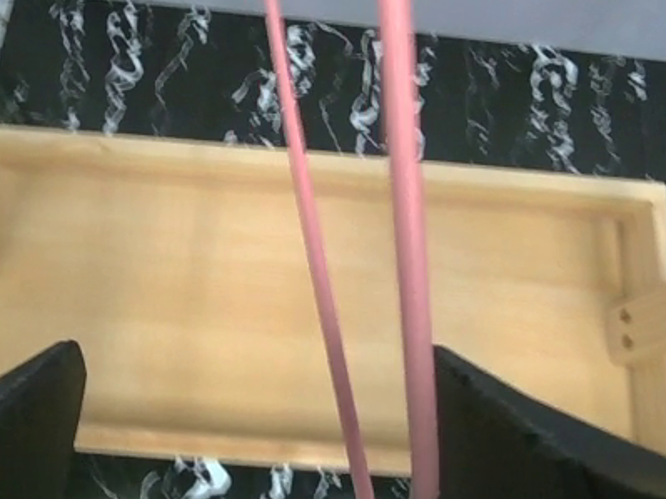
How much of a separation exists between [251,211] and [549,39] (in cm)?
32.9

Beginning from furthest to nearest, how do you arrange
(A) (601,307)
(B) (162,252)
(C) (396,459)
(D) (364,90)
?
(D) (364,90) > (A) (601,307) > (B) (162,252) > (C) (396,459)

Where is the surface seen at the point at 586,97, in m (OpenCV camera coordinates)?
(0.231, -0.139, 0.629)

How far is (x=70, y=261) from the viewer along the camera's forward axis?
0.504m

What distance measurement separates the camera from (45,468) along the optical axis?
11.4 cm

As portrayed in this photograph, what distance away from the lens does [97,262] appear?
19.96 inches

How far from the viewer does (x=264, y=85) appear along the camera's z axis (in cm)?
58.7

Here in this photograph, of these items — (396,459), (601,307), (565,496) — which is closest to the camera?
(565,496)

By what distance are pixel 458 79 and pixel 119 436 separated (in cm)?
42.8

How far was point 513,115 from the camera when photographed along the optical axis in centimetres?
61.2

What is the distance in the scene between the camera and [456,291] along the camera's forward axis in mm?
542

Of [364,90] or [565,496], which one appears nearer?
[565,496]

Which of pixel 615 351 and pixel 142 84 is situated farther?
pixel 142 84

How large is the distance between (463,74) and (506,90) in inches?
1.66

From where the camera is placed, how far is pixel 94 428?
0.428 meters

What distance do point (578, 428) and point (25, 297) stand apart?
18.90 inches

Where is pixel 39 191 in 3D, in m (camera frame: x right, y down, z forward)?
(-0.244, -0.049, 0.519)

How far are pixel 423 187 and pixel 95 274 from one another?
0.889ft

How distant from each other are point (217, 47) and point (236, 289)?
0.232 metres

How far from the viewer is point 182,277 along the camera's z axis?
513 millimetres

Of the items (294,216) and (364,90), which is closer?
(294,216)

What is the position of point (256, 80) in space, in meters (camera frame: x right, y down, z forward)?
(-0.070, -0.152, 0.588)

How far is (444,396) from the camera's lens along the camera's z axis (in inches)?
5.13
